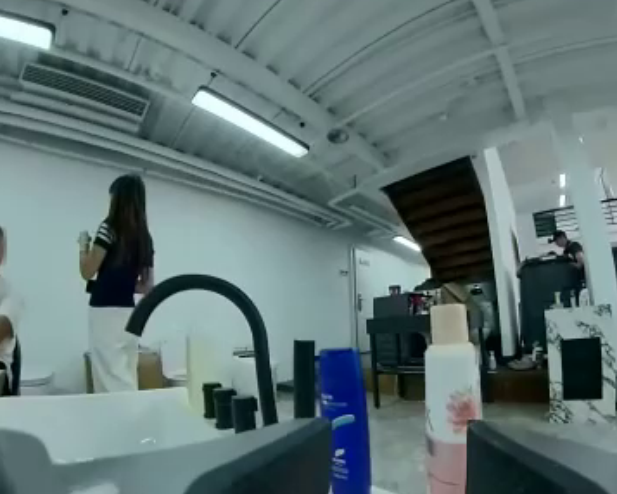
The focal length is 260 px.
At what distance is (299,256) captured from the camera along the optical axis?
4143 mm

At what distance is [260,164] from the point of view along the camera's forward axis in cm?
358.5

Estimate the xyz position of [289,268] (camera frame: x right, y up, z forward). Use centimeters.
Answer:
(-28.3, -31.2, 396.0)

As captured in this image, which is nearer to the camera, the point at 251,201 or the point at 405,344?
the point at 405,344

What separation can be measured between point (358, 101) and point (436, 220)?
2080 mm

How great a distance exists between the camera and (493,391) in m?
1.616

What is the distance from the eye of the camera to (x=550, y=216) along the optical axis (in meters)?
5.372

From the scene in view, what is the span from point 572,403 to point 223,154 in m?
4.229

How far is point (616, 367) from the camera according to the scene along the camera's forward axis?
0.861 meters

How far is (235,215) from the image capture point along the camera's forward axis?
3.640 m

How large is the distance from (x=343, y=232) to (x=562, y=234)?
12.013 feet

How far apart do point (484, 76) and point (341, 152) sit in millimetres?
1827

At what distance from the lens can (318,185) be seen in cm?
401.5

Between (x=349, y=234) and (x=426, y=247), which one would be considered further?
(x=349, y=234)

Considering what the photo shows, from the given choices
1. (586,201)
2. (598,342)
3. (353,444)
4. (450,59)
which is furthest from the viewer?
(450,59)

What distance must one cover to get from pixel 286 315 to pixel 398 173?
2.447m

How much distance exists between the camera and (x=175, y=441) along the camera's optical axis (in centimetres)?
43.2

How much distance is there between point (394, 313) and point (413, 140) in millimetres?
2063

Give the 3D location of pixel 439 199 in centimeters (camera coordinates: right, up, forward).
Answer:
(182.5, 74.8, 343.9)

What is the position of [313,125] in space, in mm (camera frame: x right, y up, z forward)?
(6, 1213, 2627)

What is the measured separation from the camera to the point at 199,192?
3394 millimetres

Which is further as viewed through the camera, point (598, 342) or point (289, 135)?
point (289, 135)

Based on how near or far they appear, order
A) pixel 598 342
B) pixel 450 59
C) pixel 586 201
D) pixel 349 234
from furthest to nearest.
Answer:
pixel 349 234 → pixel 450 59 → pixel 586 201 → pixel 598 342
